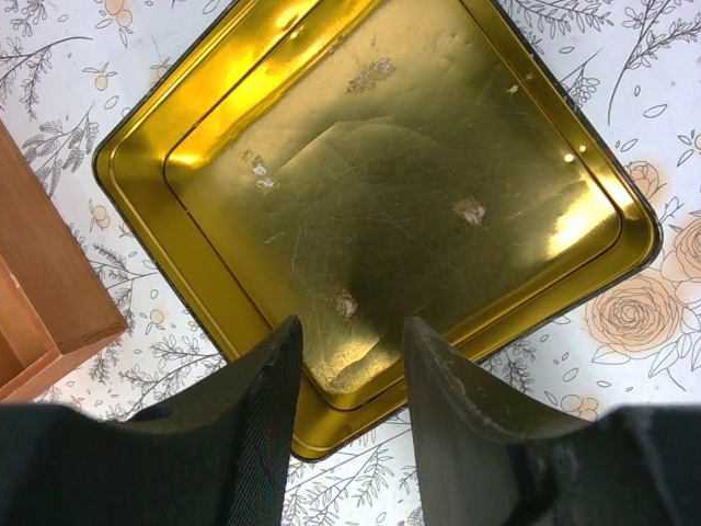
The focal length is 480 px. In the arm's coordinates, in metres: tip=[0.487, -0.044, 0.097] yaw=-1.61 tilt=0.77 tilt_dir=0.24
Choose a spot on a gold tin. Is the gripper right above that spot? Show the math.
Gold tin: pixel (359, 175)
Where the gripper would land: (401, 281)
Error right in the picture ≈ -0.021 m
Error up in the picture ≈ 0.050 m
Picture right, in the arm's axes = (cos(yaw), sin(yaw)) = (cos(-1.61), sin(-1.61)) = (-0.039, -0.999)
Picture up, in the arm's axes = (-sin(yaw), cos(yaw)) = (0.999, -0.039)
Move = error right · picture right + error up · picture up = -0.021 · (-0.039, -0.999) + 0.050 · (0.999, -0.039) = (0.051, 0.019) m
Target = tip + move = (0.487, -0.044) + (0.051, 0.019) = (0.538, -0.025) m
Distance to move = √(0.051² + 0.019²) = 0.054 m
Lined up (within 0.02 m)? 0.054 ≥ 0.02, so no
